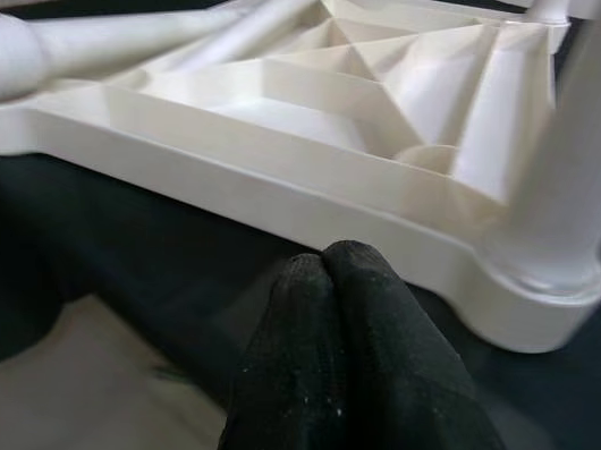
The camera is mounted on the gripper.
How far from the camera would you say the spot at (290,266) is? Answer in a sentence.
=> Seen from the camera, the spot at (290,266) lies at a depth of 8.6 centimeters.
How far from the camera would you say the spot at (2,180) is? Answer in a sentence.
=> Seen from the camera, the spot at (2,180) lies at a depth of 25.0 centimeters.
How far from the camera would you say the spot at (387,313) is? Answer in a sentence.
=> Seen from the camera, the spot at (387,313) lies at a depth of 7.0 centimeters.
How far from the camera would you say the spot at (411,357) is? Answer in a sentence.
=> Seen from the camera, the spot at (411,357) lies at a depth of 6.2 centimeters.
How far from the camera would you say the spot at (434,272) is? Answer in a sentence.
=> Seen from the camera, the spot at (434,272) lies at a depth of 18.3 centimeters.
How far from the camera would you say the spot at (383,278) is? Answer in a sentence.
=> Seen from the camera, the spot at (383,278) lies at a depth of 7.7 centimeters.
